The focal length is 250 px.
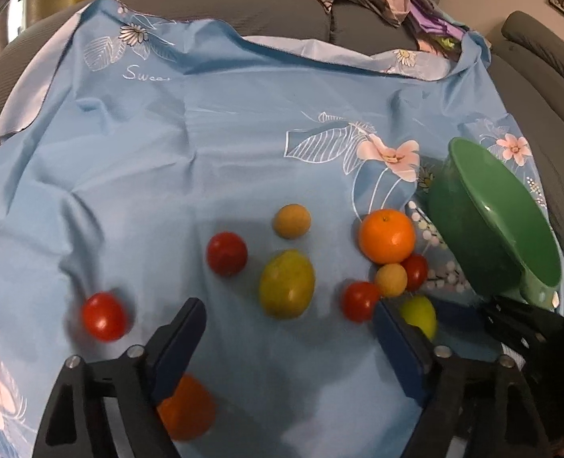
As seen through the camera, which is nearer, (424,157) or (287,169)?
(287,169)

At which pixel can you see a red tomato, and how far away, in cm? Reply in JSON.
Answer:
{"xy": [103, 322], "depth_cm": 11.0}

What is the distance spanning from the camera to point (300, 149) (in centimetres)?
22.1

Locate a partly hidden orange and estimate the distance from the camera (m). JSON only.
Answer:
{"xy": [188, 411], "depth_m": 0.088}

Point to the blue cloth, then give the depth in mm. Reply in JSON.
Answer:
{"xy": [212, 143], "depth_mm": 199}

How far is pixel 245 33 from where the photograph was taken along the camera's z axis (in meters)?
0.339

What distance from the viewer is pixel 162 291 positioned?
0.149 metres

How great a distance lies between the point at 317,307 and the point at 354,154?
156 millimetres

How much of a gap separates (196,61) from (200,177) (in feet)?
0.940

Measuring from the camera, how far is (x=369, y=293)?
5.92 inches

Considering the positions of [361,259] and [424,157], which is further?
[424,157]

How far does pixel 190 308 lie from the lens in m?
0.096

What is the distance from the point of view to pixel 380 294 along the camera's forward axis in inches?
6.10

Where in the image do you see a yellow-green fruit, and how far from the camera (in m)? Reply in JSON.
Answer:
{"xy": [287, 284], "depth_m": 0.138}

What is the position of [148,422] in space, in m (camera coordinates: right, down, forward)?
(-0.035, 0.048, 0.040)

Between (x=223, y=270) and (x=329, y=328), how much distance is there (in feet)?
0.267

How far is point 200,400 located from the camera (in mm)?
96

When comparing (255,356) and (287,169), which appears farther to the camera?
(287,169)

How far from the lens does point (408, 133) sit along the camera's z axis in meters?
0.300

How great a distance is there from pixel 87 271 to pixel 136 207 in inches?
2.56

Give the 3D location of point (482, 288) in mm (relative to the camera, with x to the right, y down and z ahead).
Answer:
(171, 50, 153)
